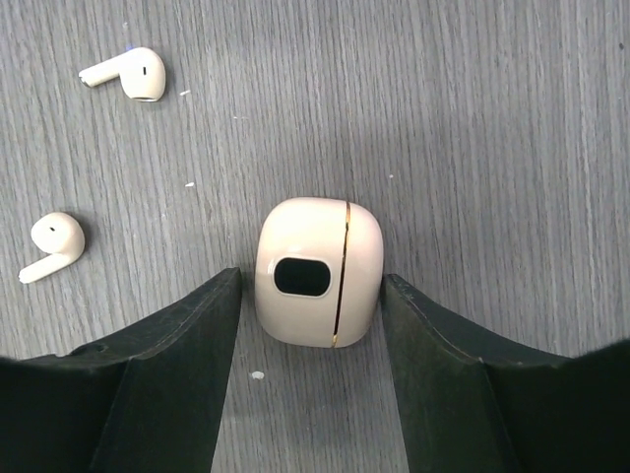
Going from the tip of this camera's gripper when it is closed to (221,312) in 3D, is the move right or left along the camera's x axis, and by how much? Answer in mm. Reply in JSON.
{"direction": "left", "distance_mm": 26}

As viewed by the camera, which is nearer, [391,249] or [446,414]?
[446,414]

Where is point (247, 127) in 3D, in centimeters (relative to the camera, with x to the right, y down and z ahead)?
(-2.6, -4.1, 14.7)

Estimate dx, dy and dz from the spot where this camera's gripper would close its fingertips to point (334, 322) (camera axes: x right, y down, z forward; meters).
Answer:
(0.009, 0.012, -0.017)

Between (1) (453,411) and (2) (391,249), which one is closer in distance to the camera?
(1) (453,411)

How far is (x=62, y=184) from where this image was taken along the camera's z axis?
146 millimetres

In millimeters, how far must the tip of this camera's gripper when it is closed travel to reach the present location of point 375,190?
44

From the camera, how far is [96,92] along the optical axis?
14.3 cm

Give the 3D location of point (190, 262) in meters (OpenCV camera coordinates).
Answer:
(-0.049, 0.010, 0.150)

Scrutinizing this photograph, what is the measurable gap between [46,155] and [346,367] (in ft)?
0.47

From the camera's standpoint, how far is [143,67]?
5.20 inches

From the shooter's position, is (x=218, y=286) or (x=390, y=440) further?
(x=390, y=440)

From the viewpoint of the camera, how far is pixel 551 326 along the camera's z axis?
6.25 inches

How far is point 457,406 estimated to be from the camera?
0.220 feet

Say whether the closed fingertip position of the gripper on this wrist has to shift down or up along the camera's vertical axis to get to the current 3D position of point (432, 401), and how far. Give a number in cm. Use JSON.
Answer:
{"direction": "down", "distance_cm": 1.7}

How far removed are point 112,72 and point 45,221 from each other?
0.193ft

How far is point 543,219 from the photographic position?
0.507 feet

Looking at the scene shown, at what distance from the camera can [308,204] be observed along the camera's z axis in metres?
0.13

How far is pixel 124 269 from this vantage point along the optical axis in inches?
5.88

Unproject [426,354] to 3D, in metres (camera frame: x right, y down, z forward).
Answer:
(0.025, 0.026, 0.086)

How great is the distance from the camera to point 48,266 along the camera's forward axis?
14.2 centimetres

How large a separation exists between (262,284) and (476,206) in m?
0.09

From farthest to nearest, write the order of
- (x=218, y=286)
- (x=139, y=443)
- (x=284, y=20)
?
(x=284, y=20) → (x=218, y=286) → (x=139, y=443)

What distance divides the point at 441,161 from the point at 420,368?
0.292 ft

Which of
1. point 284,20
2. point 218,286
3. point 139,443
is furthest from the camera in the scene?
point 284,20

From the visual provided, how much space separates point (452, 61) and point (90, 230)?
0.15 m

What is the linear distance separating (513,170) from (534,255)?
36mm
